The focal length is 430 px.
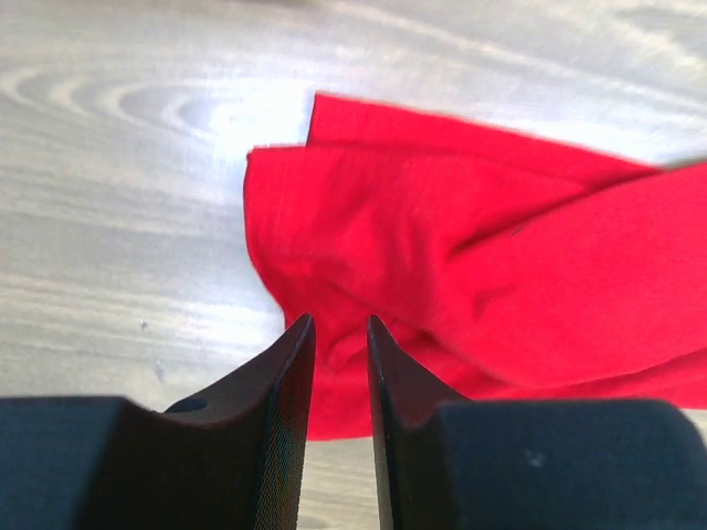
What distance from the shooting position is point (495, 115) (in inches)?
7.99

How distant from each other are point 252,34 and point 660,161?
0.204 m

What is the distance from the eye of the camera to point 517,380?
206mm

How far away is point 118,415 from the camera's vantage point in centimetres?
3.6

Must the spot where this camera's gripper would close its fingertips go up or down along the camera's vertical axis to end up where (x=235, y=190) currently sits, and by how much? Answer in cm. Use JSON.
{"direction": "up", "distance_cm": 5.7}

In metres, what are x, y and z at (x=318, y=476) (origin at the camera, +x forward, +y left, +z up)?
(0.240, 0.021, -0.115)

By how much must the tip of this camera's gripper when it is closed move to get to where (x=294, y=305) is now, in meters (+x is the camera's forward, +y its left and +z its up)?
(0.064, 0.024, 0.001)

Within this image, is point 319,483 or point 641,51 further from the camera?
point 319,483

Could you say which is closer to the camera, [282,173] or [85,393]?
[282,173]

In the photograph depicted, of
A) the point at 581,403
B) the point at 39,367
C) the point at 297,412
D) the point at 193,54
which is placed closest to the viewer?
the point at 581,403

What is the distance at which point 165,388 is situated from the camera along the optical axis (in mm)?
225

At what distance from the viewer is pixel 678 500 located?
29mm

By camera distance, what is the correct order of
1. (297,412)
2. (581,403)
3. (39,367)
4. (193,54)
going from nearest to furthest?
(581,403) → (297,412) → (193,54) → (39,367)

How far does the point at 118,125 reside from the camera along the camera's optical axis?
197 millimetres

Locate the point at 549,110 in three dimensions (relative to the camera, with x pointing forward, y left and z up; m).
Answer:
(0.203, -0.092, 0.076)

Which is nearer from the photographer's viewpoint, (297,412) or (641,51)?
(297,412)

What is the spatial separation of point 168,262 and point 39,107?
0.089 m

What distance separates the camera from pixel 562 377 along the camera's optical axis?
207 mm

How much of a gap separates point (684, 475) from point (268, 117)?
200 millimetres

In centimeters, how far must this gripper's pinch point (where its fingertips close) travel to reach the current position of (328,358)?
6.9

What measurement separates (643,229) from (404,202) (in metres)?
0.113

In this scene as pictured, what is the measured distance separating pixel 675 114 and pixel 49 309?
12.68 inches

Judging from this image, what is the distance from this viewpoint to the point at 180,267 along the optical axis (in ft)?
0.697

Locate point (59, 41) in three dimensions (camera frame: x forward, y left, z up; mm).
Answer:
(189, 131, 101)

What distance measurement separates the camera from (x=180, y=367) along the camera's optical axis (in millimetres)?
223

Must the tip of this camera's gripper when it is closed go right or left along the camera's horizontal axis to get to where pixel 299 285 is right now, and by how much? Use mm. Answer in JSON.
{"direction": "left", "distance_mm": 21}

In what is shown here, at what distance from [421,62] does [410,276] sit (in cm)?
9.8
